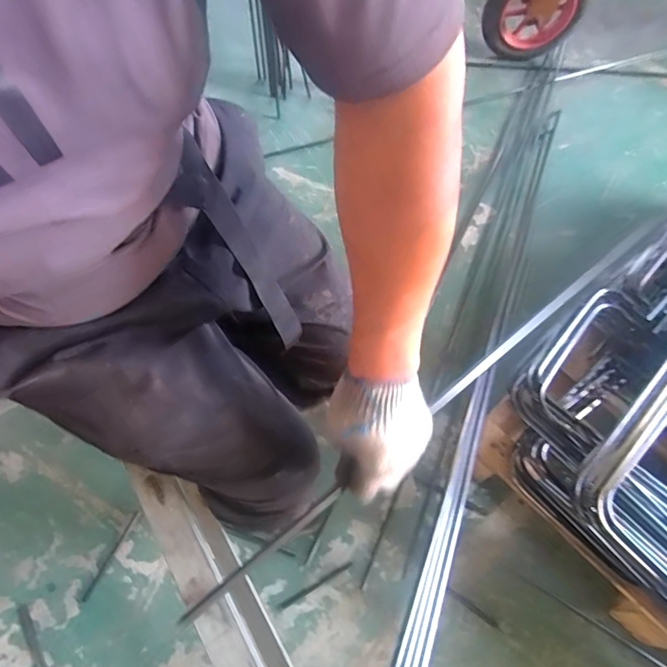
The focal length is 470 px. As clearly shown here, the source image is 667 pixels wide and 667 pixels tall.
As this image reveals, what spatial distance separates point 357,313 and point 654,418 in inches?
32.78

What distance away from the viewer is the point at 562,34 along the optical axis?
1.589 meters

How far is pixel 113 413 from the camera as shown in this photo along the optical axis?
431mm

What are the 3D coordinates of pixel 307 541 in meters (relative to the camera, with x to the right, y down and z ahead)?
(-0.058, 0.464, 0.997)

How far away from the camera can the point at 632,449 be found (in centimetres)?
91.4

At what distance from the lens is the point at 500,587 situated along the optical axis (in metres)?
0.983

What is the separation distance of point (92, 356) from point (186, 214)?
0.159 metres

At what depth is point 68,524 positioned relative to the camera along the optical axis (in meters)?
0.967

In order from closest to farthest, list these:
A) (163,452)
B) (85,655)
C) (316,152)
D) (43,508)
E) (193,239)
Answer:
(163,452) < (193,239) < (85,655) < (43,508) < (316,152)

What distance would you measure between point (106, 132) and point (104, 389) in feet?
0.812

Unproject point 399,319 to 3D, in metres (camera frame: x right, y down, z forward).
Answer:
(0.055, -0.009, 0.409)

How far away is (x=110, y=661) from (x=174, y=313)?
32.96 inches

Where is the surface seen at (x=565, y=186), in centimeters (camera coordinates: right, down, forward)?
(70.4, -43.6, 154.5)

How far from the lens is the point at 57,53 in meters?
0.207

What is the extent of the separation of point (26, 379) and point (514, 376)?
2.763 ft

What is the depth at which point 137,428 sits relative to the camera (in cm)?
43.5

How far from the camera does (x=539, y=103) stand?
5.145 feet

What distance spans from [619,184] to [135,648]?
178.6 cm

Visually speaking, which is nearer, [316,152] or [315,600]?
[315,600]

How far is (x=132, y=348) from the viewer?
435 millimetres

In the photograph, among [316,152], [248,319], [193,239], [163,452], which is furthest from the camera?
[316,152]

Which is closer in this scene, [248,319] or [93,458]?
[248,319]
